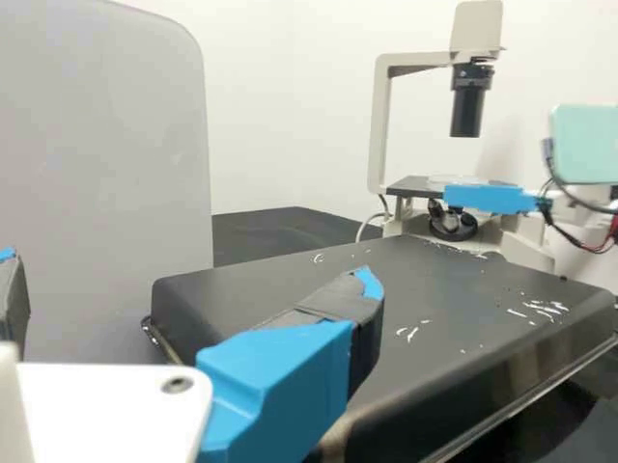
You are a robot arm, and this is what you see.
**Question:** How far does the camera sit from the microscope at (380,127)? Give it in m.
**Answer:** 0.608 m

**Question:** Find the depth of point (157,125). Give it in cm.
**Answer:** 36.5 cm

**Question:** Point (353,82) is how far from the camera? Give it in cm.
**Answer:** 98.8 cm

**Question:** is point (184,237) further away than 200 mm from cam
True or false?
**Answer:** true

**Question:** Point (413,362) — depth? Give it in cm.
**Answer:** 25.6 cm

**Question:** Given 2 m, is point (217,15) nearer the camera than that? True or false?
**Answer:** true

